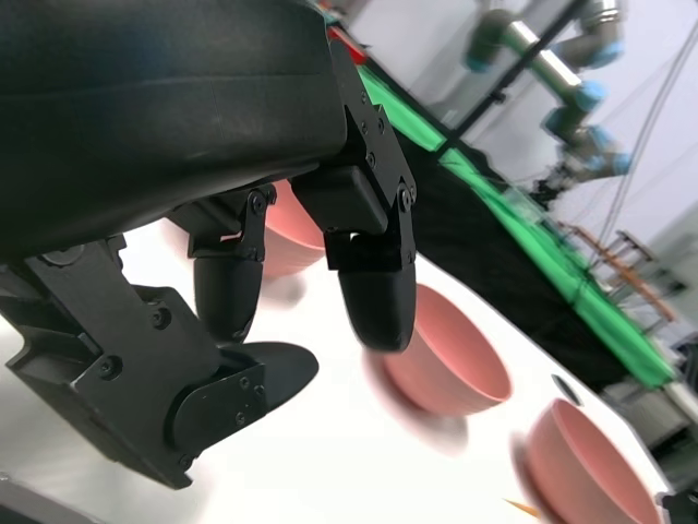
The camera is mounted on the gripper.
The camera sees the surface at (545, 96) at a depth of 183.9 cm.
The scene depth at the surface at (525, 90) is 183.7 cm.
The depth of the surface at (408, 413) is 32.7 cm.
Measured from the camera, the closer of the surface at (373, 414) and the surface at (97, 330) is the surface at (97, 330).
Between the surface at (630, 176) and the surface at (604, 259), the greater distance from the camera belongs to the surface at (630, 176).
